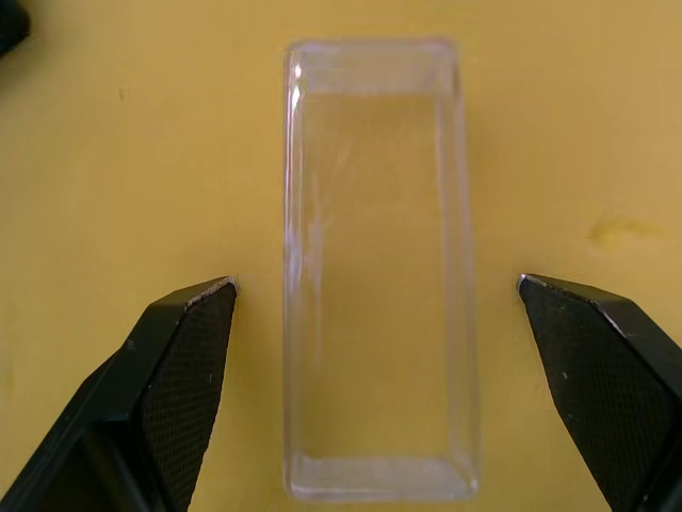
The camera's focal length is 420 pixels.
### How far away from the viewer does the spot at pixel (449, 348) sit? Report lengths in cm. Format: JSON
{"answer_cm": 9.5}

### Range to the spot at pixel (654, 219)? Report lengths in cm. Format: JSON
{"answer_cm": 10.1}

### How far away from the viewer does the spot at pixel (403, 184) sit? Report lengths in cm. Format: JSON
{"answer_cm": 10.0}

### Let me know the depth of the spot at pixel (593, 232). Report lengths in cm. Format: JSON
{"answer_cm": 10.1}

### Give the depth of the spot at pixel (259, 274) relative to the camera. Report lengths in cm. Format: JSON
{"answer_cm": 9.9}

